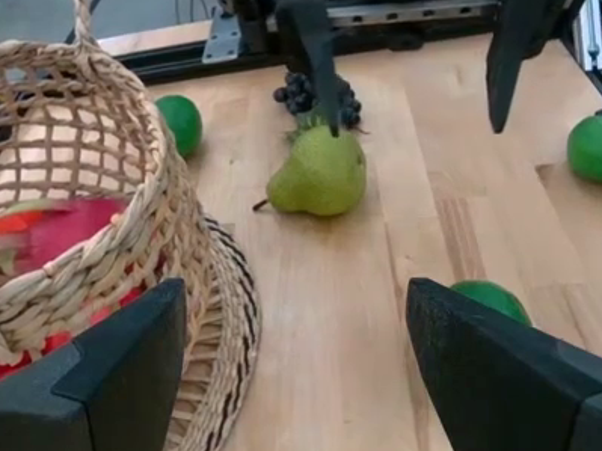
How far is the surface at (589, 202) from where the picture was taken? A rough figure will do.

I'd estimate 43 centimeters.

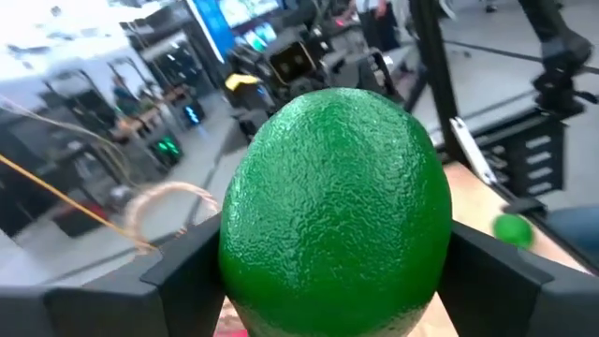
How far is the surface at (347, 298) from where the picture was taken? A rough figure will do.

I'd estimate 7 centimeters.

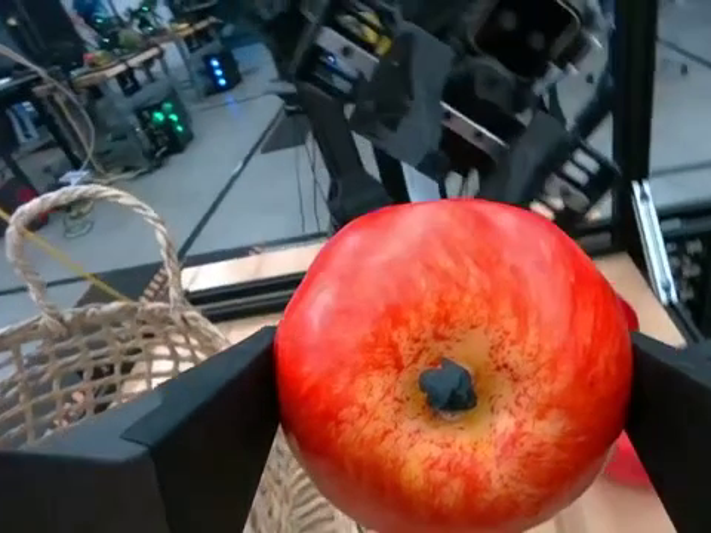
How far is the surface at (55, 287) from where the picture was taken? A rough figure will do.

I'd estimate 316 centimeters.

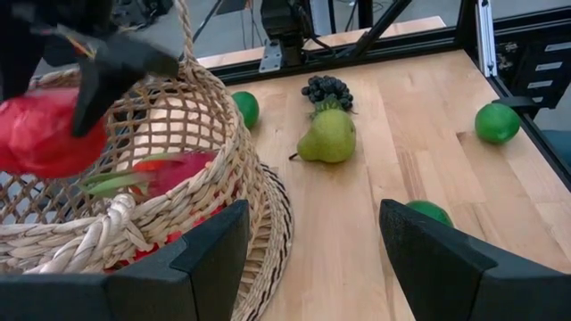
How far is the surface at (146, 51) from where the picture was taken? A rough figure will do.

I'd estimate 21 centimeters.

